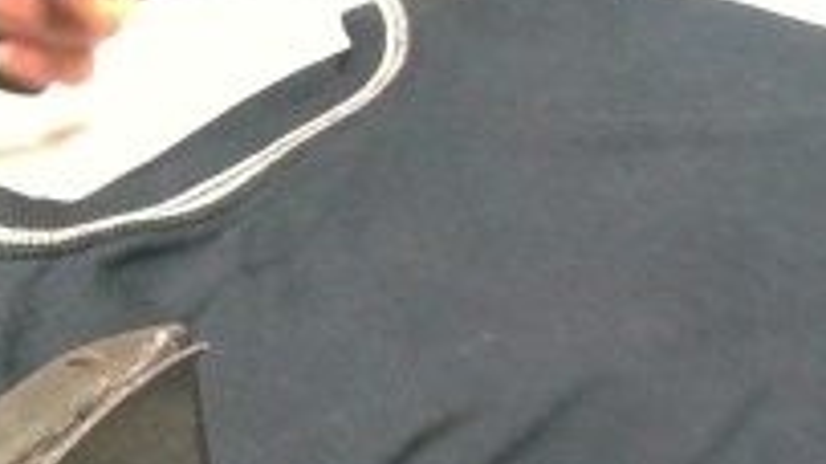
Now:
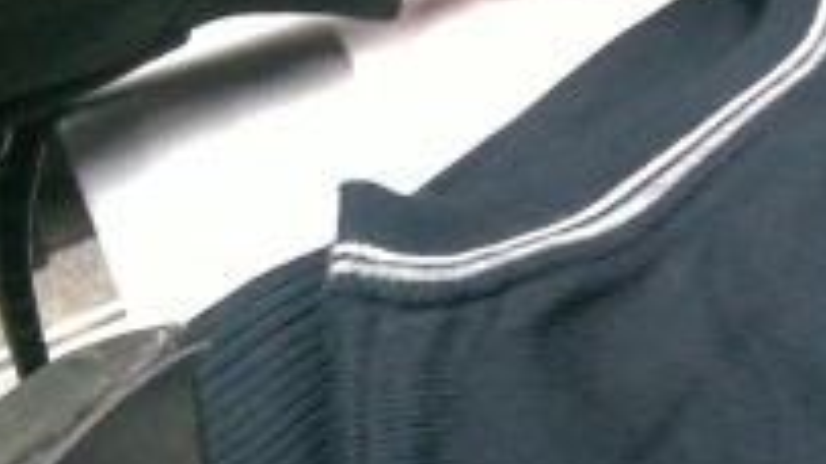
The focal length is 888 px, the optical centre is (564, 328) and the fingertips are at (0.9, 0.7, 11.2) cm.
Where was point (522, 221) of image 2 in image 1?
[113, 208]
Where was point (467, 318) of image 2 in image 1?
[57, 264]
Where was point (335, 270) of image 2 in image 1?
out of view
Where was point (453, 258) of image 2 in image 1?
[54, 230]
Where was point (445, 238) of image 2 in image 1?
[50, 219]
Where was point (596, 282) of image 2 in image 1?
[160, 242]
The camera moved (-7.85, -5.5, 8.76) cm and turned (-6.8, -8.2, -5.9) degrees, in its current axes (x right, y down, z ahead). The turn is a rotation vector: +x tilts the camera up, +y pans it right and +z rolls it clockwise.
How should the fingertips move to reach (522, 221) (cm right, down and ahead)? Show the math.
Same point in image 1: (113, 208)
Lens distortion: small
Corrected for the turn = (113, 208) rotated by (6.8, 8.2, 5.9) degrees = (273, 70)
Parallax in x = 273 - 522 = -249 px
Pixels from centre = 273 - 564 = -291 px
Depth = (focal length * move right - pixels from centre * move ahead) / parallax = (888 * (-7.85) - (-291) * 8.76) / (-249) = (-6970.8 - (-2549.16)) / (-249) = -4421.64 / (-249) = 17.8 cm
Right of the camera = (x - centre x) * depth / focal length = (522 - 564) * 17.8 / 888 = -0.8 cm
Down from the camera = (y - centre y) * depth / focal length = (221 - 328) * 17.8 / 888 = -2.1 cm
From the fingertips = (right, down, depth) - fingertips = (-0.8, -2.1, 17.8) - (0.9, 0.7, 11.2) = (-1.7, -2.8, 6.6) cm
Between the fingers? no
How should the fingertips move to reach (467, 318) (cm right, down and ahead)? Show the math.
Same point in image 1: (57, 264)
Lens distortion: small
Corrected for the turn = (57, 264) rotated by (6.8, 8.2, 5.9) degrees = (220, 121)
Parallax in x = 220 - 467 = -247 px
Pixels from centre = 220 - 564 = -344 px
Depth = (focal length * move right - pixels from centre * move ahead) / parallax = (888 * (-7.85) - (-344) * 8.76) / (-247) = (-6970.8 - (-3013.44)) / (-247) = -3957.36 / (-247) = 16.0 cm
Right of the camera = (x - centre x) * depth / focal length = (467 - 564) * 16.0 / 888 = -1.7 cm
Down from the camera = (y - centre y) * depth / focal length = (318 - 328) * 16.0 / 888 = -0.2 cm
From the fingertips = (right, down, depth) - fingertips = (-1.7, -0.2, 16.0) - (0.9, 0.7, 11.2) = (-2.6, -0.9, 4.8) cm
Between the fingers? no
